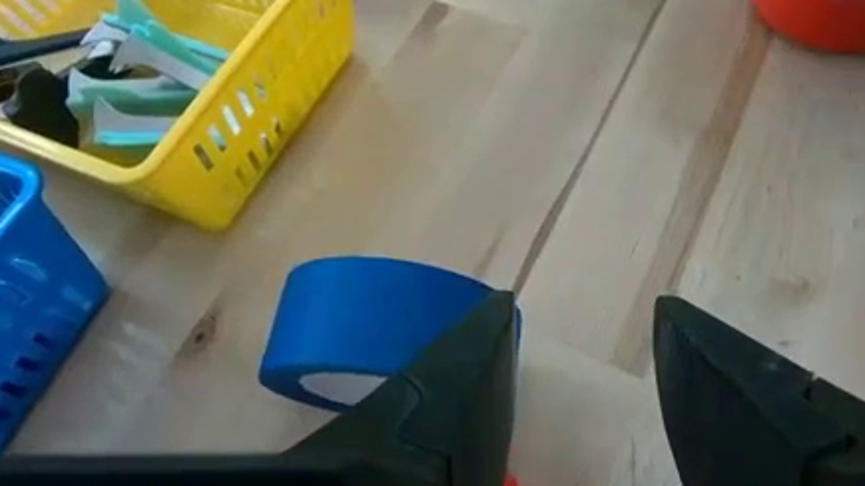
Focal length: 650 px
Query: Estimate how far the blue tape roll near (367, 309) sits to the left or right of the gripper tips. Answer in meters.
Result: Left 0.044 meters
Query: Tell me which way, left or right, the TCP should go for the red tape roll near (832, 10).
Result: Right
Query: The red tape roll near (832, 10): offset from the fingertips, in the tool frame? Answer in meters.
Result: Right 0.095 meters, up 0.044 meters, forward 0.136 meters
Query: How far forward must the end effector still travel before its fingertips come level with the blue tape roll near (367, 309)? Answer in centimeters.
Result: 2.4 centimeters
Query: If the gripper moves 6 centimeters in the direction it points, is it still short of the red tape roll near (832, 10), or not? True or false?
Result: True
